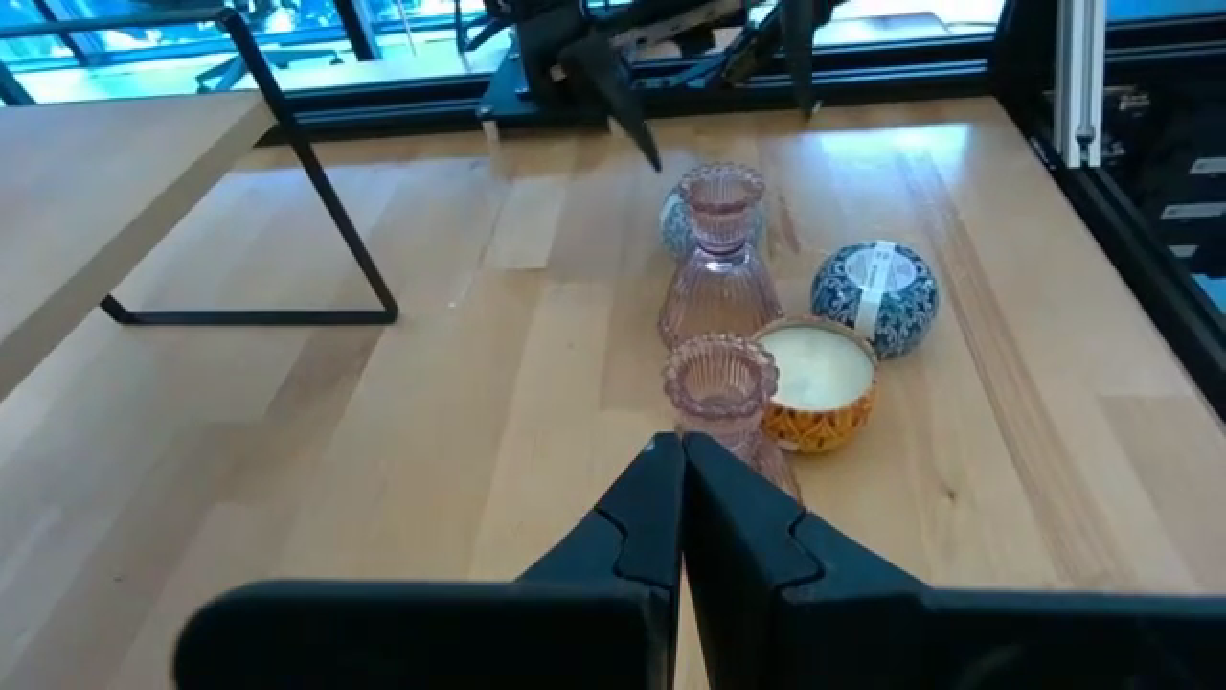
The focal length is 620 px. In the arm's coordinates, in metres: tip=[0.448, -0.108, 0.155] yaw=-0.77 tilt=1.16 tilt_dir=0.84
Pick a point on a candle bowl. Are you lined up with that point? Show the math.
Candle bowl: at (817, 386)
Where the gripper would land, going straight down: below the image
Gap right in the image: about 0.067 m
Gap up in the image: about 0.121 m
Image right, in the arm's axes = (cos(yaw), sin(yaw)) = (cos(-0.77), sin(-0.77)) = (0.718, -0.696)
Image up, in the arm's axes = (-sin(yaw), cos(yaw)) = (0.696, 0.718)
Move = gap right * image right + gap up * image up = 0.067 * (0.718, -0.696) + 0.121 * (0.696, 0.718) = (0.132, 0.040) m
Target = tip + move = (0.448, -0.108) + (0.132, 0.040) = (0.580, -0.068) m
Distance to move = sqrt(0.132^2 + 0.040^2) = 0.138 m
Lined up (within 0.02 m)? 0.138 >= 0.02, so no
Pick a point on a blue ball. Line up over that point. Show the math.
Blue ball: at (872, 298)
Where the gripper would land, going straight down: below the image
Gap right in the image: about 0.104 m
Gap up in the image: about 0.169 m
Image right, in the arm's axes = (cos(yaw), sin(yaw)) = (cos(-0.77), sin(-0.77)) = (0.718, -0.696)
Image up, in the arm's axes = (-sin(yaw), cos(yaw)) = (0.696, 0.718)
Move = gap right * image right + gap up * image up = 0.104 * (0.718, -0.696) + 0.169 * (0.696, 0.718) = (0.192, 0.049) m
Target = tip + move = (0.448, -0.108) + (0.192, 0.049) = (0.640, -0.059) m
Distance to move = sqrt(0.192^2 + 0.049^2) = 0.198 m
Lined up before moving (within 0.02 m)? 0.198 >= 0.02, so no
